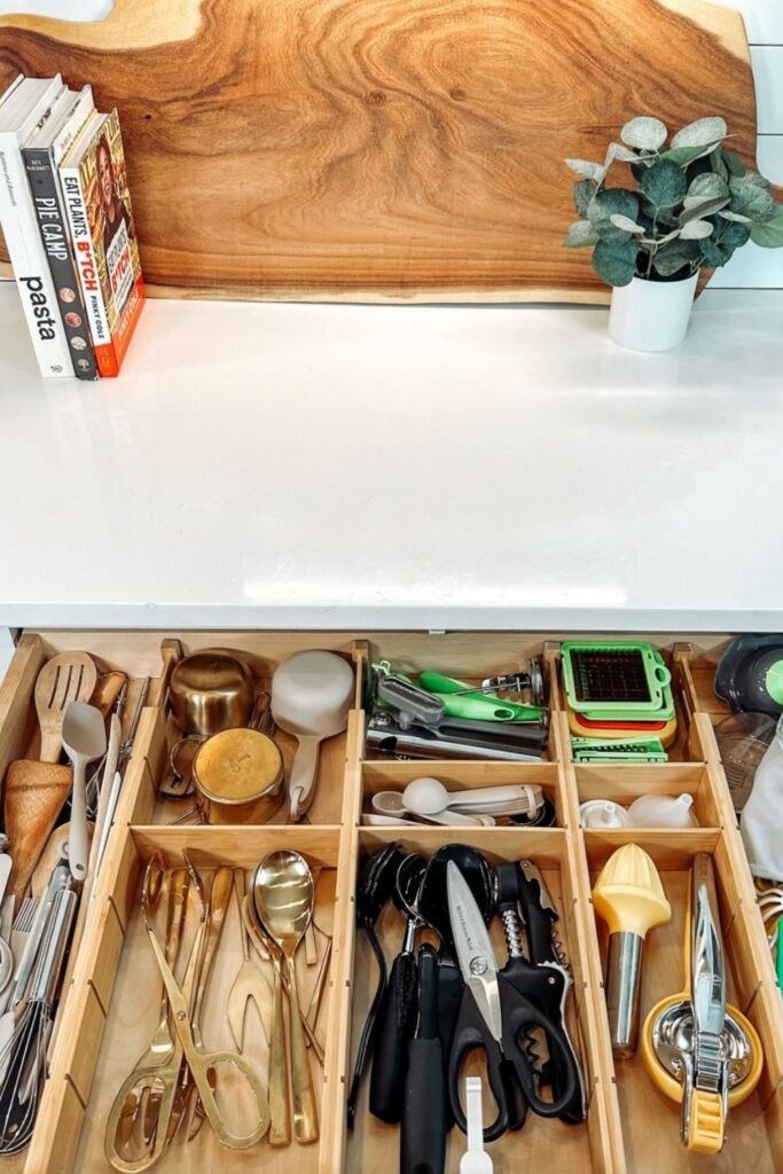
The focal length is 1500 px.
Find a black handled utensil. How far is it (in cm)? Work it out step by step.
Position in the image: (368, 918)
Edge pixels: (349, 1127), (384, 845)
Span in pixels = sqrt((384 - 349)**2 + (1127 - 845)**2) = 284 px
Physical span ~ 20.9 cm
Distance from the camera = focal length * physical span / span in pixels = 1500 * 20.9 / 284 = 110.4 cm
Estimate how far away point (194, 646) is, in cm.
124.3
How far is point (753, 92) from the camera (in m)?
1.301
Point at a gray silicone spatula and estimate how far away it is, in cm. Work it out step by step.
Position in the image: (81, 754)
Edge pixels: (79, 882), (84, 703)
Span in pixels = sqrt((84 - 79)**2 + (882 - 703)**2) = 179 px
Physical span ~ 14.0 cm
Distance from the camera = focal length * physical span / span in pixels = 1500 * 14.0 / 179 = 117.3 cm
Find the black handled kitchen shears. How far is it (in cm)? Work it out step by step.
Position in the image: (499, 1026)
Edge pixels: (449, 862), (521, 1125)
Span in pixels = sqrt((521 - 449)**2 + (1125 - 862)**2) = 273 px
Physical span ~ 18.6 cm
Distance from the camera = focal length * physical span / span in pixels = 1500 * 18.6 / 273 = 102.2 cm
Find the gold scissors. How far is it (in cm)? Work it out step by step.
Position in the image: (203, 1057)
Edge pixels: (151, 862), (248, 1145)
Span in pixels = sqrt((248 - 151)**2 + (1145 - 862)**2) = 299 px
Physical span ~ 20.1 cm
Distance from the camera = focal length * physical span / span in pixels = 1500 * 20.1 / 299 = 100.8 cm
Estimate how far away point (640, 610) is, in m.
1.068
